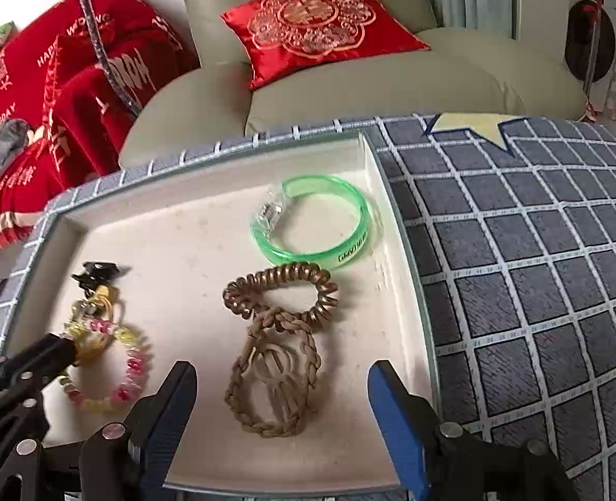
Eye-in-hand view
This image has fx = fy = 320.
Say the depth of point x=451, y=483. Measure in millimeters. 52 mm
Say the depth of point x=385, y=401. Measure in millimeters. 93 mm
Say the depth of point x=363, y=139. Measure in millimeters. 210 mm
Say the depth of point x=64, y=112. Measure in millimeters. 543 mm
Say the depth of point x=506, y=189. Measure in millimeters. 209 mm
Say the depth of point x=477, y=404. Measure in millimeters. 128 mm
